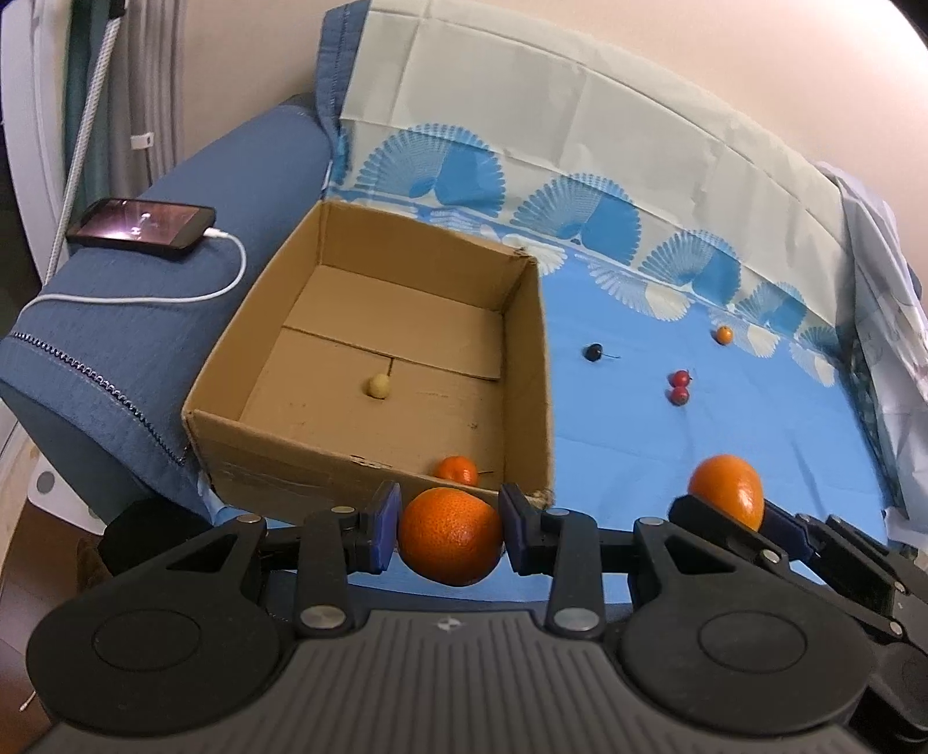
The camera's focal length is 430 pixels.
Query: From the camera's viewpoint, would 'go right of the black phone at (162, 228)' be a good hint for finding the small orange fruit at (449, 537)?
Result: Yes.
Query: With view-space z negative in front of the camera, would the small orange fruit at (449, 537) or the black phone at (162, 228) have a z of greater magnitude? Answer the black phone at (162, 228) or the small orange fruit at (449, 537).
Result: The black phone.
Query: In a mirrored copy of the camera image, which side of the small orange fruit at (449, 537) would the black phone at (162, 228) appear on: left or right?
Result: Right.
